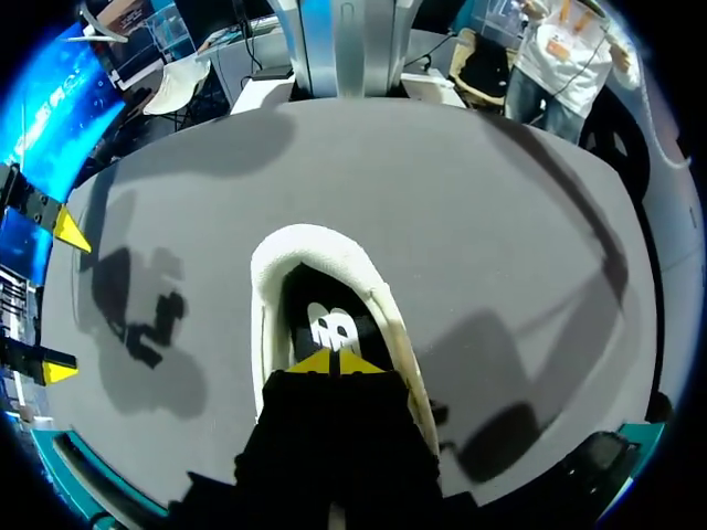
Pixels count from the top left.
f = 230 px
How far is the point at (151, 334) from me, looking through this camera?
(A) 7 inches
(B) 2 inches
(C) 15 inches
(D) 3 inches
A
How far off is the point at (442, 379) from whoever took this picture?
(A) 7 inches
(B) 3 inches
A
Check: the point at (489, 178) nearer than 4 inches to camera?
(A) No
(B) Yes
A
How far apart are the point at (222, 191) and the point at (415, 342) in real space, point to point?
(A) 10 inches
(B) 14 inches
A
How far from the camera would you say the point at (256, 216) is?
(A) 3 inches
(B) 16 inches
(C) 9 inches
(D) 5 inches
C
